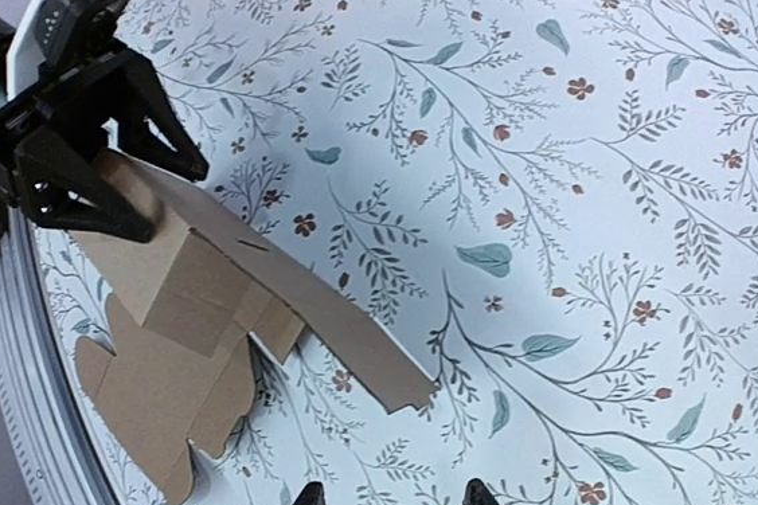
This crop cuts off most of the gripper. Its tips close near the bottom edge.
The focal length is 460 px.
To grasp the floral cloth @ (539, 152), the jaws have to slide right.
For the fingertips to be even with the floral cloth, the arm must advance 8 inches.
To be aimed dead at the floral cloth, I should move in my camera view up.
